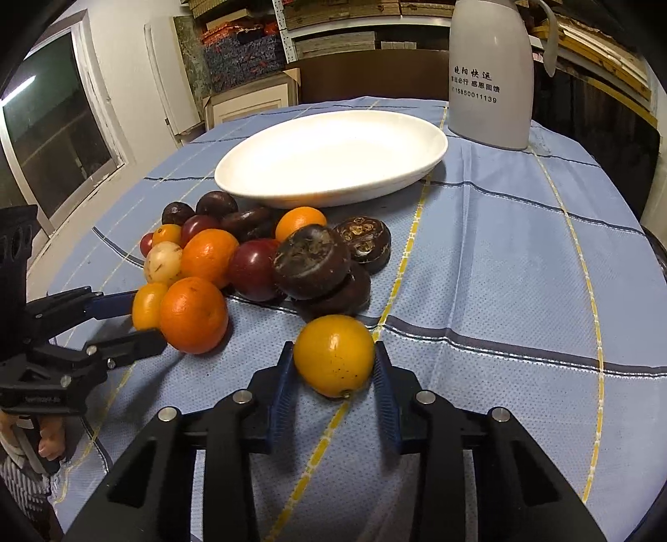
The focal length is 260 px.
Does the right half of the photo contain more or less of the blue cloth near (490, 320) than the left half? more
Where, right or left, would the blue cloth near (490, 320) be in a top-bottom flipped copy of the picture? right
